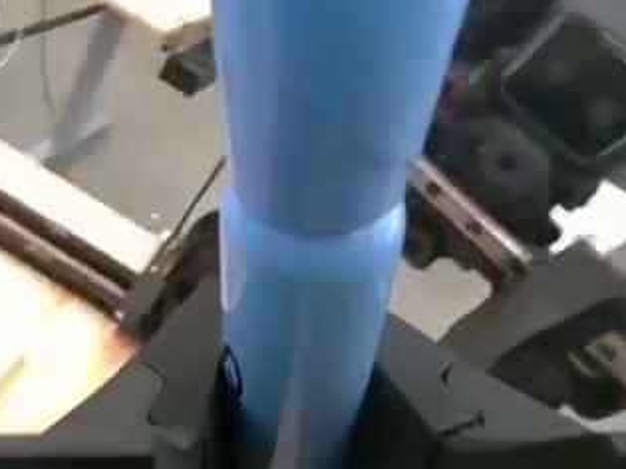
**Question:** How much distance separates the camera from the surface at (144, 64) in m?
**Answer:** 3.57

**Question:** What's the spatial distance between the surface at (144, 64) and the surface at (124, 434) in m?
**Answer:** 3.78

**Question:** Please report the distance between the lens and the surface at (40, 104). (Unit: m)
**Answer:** 2.67

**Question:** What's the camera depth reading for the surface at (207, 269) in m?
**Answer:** 0.70

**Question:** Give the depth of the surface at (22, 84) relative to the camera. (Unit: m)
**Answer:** 2.72

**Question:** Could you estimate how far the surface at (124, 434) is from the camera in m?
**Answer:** 0.06

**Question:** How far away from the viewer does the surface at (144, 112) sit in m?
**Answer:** 3.15

